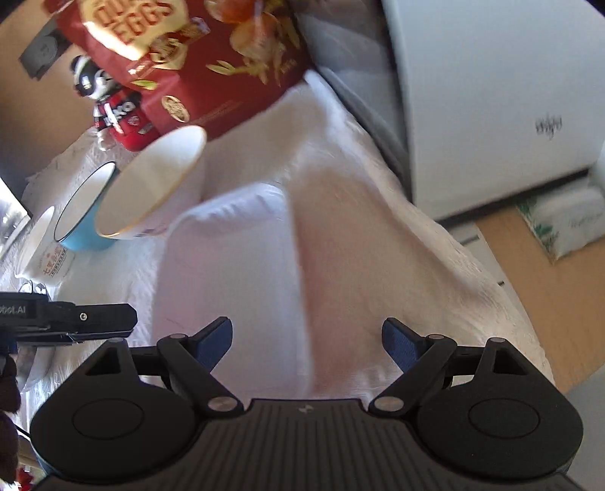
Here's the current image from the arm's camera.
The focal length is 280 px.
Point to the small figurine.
(110, 106)
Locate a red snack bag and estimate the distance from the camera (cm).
(182, 57), 25 cm
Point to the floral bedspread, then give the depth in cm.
I can't spot any floral bedspread.
